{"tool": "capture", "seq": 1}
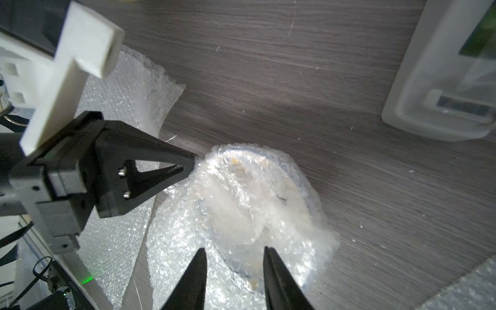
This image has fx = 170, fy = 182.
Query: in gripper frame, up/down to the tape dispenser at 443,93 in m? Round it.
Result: up by 0.07
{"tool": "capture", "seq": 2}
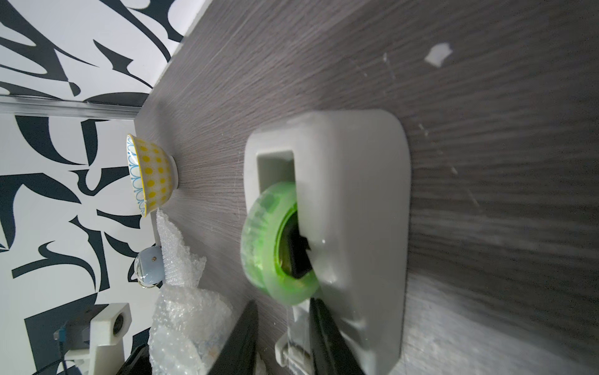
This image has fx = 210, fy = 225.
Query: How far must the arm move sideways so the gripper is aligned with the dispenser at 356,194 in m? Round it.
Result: right by 0.02
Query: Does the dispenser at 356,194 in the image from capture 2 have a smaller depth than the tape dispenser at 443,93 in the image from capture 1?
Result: Yep
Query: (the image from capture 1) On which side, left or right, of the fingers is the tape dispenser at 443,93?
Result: right
